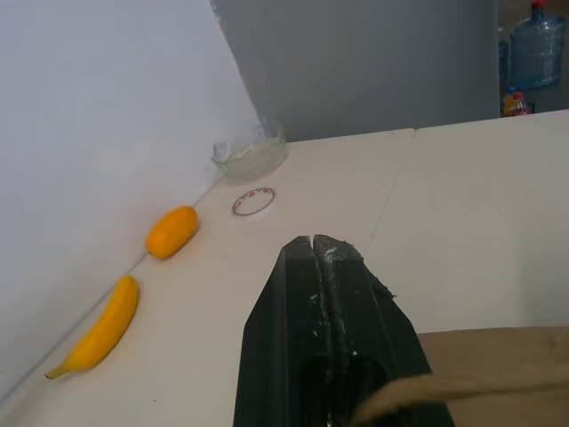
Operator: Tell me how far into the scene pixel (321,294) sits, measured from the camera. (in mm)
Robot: Roughly 68 millimetres
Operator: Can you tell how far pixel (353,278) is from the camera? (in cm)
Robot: Roughly 7.1 centimetres
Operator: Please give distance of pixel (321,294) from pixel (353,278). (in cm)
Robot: Roughly 0.8 centimetres
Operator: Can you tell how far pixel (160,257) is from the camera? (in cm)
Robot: Roughly 61.6 centimetres
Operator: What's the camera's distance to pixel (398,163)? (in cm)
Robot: Roughly 59.3 centimetres
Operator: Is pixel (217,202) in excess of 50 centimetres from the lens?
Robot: Yes
